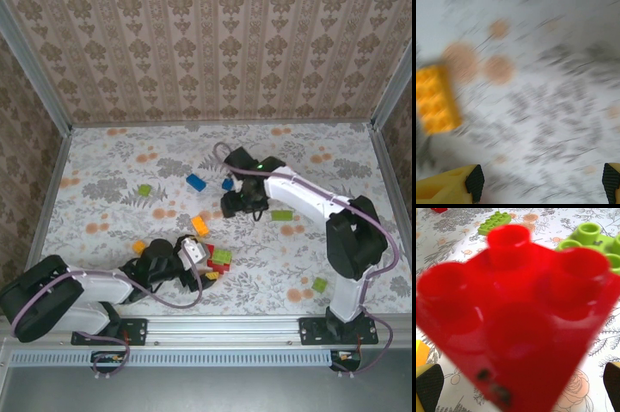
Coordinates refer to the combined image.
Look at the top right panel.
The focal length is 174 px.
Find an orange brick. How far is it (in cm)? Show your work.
Pixel: (433, 99)
Edges: (424, 67), (447, 131)
Span in the image = sqrt((447 - 424)^2 + (131 - 67)^2) = 68 px
Physical span ≈ 6.5 cm
Depth = focal length * physical span / span in the image = 174 * 6.5 / 68 = 16.6 cm
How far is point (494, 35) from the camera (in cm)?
16.5
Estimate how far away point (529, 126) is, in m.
0.181
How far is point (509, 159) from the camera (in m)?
0.193
